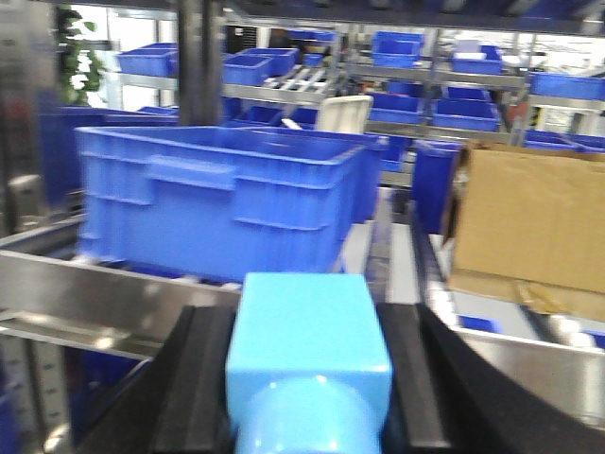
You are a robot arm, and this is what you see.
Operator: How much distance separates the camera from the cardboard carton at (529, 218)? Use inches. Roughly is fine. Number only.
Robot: 21
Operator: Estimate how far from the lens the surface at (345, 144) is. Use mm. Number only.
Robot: 873
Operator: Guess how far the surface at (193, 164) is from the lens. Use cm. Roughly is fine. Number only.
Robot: 50
